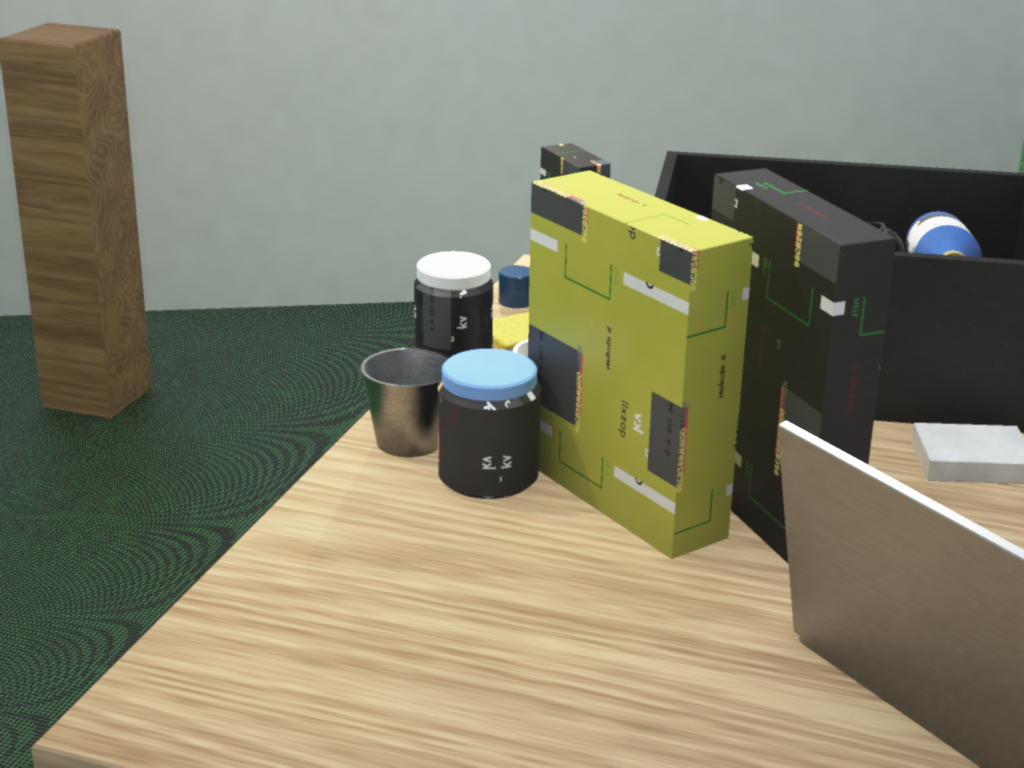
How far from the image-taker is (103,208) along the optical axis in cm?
338.2

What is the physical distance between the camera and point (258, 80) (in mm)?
3926

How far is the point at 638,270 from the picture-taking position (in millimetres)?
1225

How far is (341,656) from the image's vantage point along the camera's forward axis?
1.15 meters

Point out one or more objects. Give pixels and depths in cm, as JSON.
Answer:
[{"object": "cup", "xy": [404, 405], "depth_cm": 140.2}]

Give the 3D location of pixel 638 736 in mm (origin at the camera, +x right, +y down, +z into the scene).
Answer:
(86, 240, 1065)

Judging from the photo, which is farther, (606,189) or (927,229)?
(927,229)

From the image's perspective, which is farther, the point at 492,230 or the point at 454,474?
the point at 492,230

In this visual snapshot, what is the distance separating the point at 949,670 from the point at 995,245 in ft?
2.68

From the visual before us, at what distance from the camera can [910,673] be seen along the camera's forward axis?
3.485ft

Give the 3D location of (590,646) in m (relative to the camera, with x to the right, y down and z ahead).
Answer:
(0.058, 0.195, 1.162)

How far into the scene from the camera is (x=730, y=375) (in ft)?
4.07

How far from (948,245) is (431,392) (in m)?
0.54

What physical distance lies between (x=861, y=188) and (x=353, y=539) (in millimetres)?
751

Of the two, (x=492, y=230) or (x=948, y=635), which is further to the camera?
(x=492, y=230)

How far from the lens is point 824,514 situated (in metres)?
1.07

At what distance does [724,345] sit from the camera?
1223mm

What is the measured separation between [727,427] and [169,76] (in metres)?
2.94
